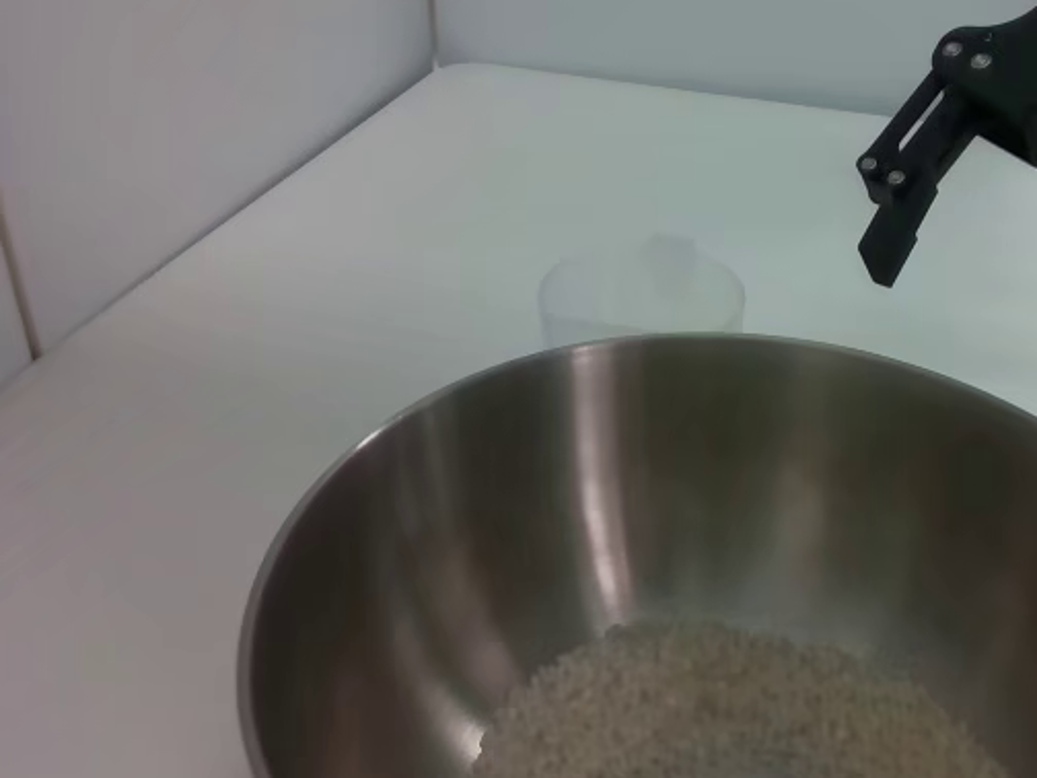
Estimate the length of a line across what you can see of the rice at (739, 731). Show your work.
Actual size: about 13.4 cm
Opposite edges: (488, 731), (966, 731)
Apparent size = 966 - 488 = 478 px
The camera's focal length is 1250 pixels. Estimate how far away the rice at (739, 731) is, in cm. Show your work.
Depth = focal length * actual size / apparent size = 1250 * 13.4 / 478 = 35.0 cm
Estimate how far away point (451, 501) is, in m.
0.351
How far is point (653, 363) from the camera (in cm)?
38.7
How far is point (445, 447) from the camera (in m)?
0.348
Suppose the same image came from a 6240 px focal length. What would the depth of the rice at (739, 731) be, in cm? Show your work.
Depth = focal length * actual size / apparent size = 6240 * 13.4 / 478 = 174.9 cm
